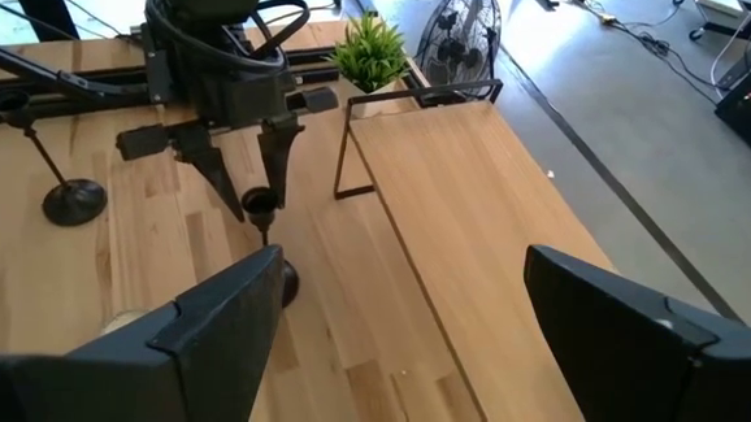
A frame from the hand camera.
1. how wide would u say the small green plant is
(A) 0.107 m (B) 0.056 m
A
2. please estimate depth for the small green plant
(A) 0.378 m (B) 0.608 m
B
